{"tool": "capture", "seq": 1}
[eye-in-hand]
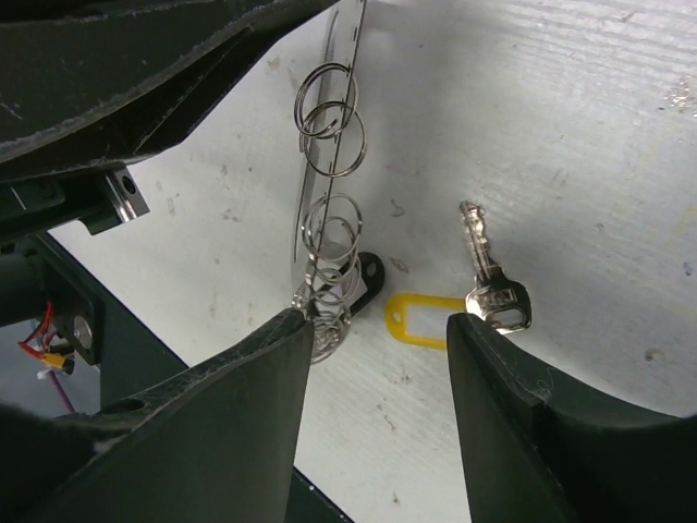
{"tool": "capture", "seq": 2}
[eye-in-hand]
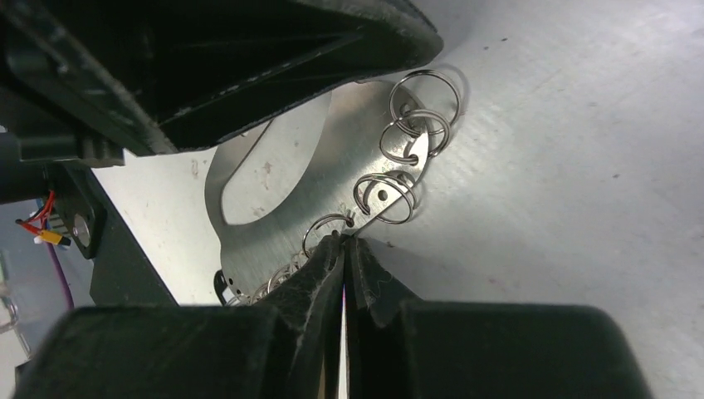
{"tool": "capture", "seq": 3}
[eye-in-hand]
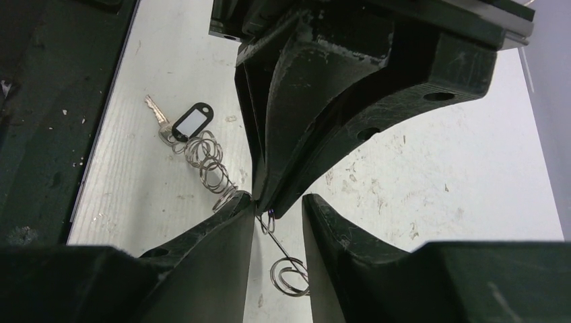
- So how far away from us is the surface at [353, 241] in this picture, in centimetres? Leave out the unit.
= 8.1
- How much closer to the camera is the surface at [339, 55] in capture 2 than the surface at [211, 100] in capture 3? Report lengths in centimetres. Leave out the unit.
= 20.2
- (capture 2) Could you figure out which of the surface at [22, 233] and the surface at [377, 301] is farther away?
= surface at [22, 233]
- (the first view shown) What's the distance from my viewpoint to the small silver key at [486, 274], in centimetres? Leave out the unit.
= 17.9
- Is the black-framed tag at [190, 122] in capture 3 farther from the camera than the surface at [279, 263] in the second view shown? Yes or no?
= Yes
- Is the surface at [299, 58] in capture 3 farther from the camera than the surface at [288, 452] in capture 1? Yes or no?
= No
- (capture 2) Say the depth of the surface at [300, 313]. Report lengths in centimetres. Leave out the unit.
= 7.0
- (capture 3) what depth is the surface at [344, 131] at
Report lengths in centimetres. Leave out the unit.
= 10.4
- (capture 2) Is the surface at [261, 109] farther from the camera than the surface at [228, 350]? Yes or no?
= Yes
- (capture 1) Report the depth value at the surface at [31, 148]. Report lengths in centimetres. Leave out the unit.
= 8.1
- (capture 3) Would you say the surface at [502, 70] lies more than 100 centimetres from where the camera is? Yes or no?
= No
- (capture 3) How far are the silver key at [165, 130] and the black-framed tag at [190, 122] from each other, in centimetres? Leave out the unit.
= 2.5
